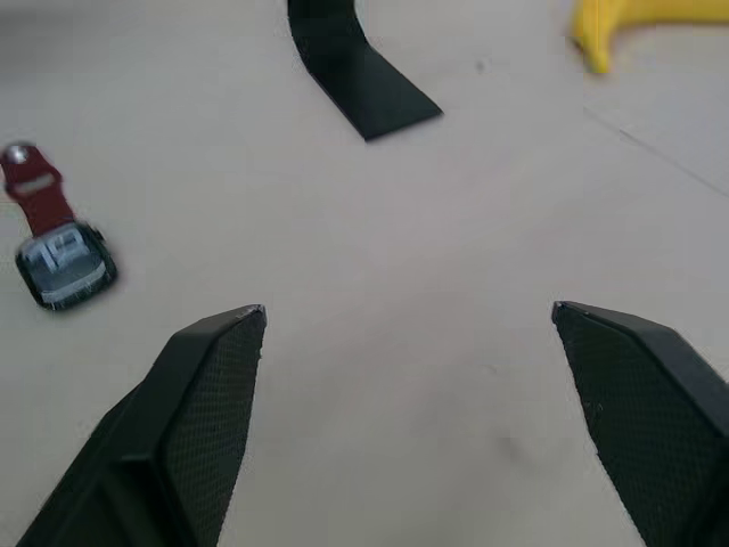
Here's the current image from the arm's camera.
- measured depth of pixel (611,353): 0.080 metres
- depth diff pixel (26,307) - pixel (230,385): 0.122 metres
- excess range of pixel (301,19) relative to pixel (392,146): 0.050 metres
- pixel (382,60) camera distance: 0.304 metres
